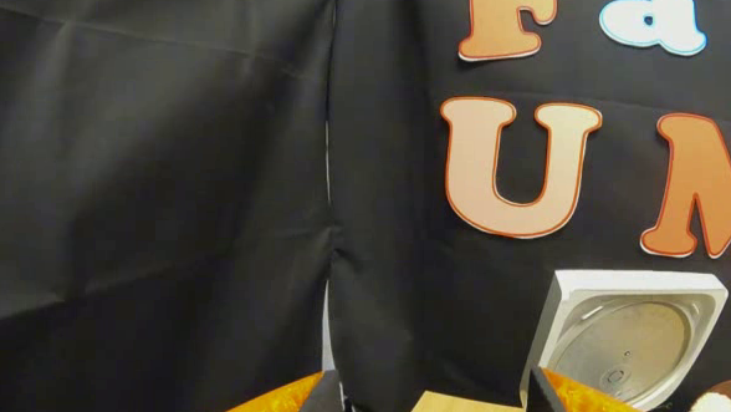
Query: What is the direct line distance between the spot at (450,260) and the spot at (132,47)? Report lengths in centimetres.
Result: 79.1 cm
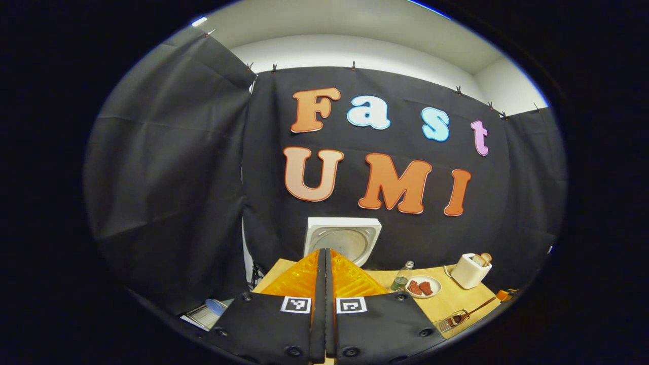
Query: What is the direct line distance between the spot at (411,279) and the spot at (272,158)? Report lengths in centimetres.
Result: 108.9 cm
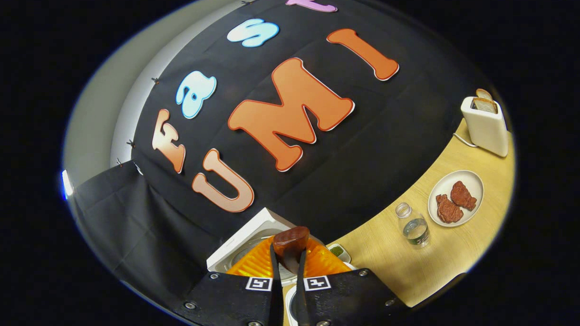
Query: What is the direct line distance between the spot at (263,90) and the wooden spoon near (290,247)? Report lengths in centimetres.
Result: 52.6 cm
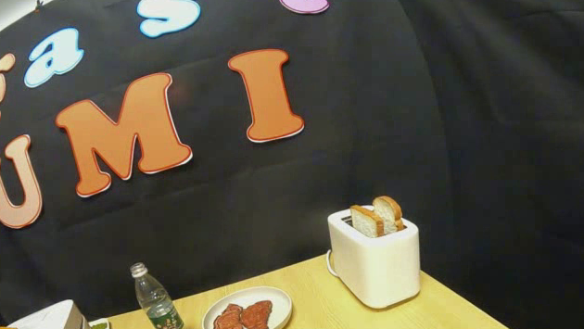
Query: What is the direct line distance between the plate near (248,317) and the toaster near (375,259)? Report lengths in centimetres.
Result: 29.9 cm
